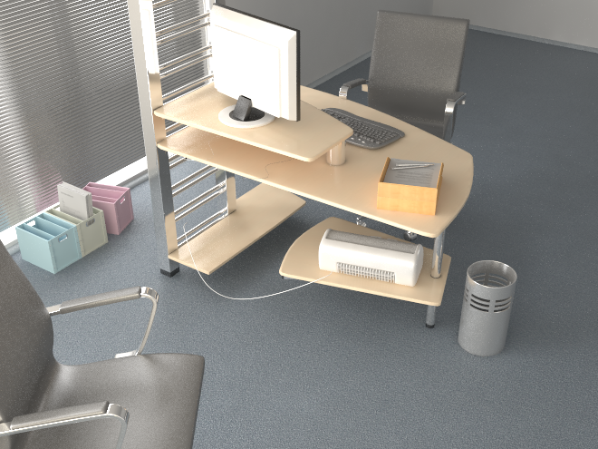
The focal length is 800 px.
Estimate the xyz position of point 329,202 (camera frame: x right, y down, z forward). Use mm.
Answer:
(120, -85, 3186)

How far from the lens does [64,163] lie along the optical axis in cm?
447

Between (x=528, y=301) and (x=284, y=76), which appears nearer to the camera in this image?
(x=284, y=76)

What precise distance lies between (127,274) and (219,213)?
0.58 metres

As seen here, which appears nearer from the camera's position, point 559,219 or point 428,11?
point 559,219

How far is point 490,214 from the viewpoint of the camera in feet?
14.9

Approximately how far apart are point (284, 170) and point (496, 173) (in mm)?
2022

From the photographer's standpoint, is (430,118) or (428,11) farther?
(428,11)

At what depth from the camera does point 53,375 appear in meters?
2.64

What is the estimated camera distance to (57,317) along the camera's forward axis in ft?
12.3

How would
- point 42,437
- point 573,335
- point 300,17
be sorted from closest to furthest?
point 42,437 < point 573,335 < point 300,17

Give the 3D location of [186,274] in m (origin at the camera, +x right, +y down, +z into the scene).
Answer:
(-0.57, 0.25, 4.05)

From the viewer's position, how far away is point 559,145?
5.32 m

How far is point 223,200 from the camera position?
167 inches

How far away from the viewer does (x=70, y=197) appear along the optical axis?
4.18 meters

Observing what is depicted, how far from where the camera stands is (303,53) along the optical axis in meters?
6.01

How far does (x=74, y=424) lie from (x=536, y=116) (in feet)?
14.1

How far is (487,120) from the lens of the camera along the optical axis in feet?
18.6

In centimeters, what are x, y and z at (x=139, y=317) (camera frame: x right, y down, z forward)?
(-75, 43, 374)

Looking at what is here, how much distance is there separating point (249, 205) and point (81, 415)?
236 centimetres

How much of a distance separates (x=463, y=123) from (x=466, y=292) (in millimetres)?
2455

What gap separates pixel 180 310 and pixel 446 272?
1.25 metres

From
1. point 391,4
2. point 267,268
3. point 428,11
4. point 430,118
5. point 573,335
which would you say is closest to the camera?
point 573,335
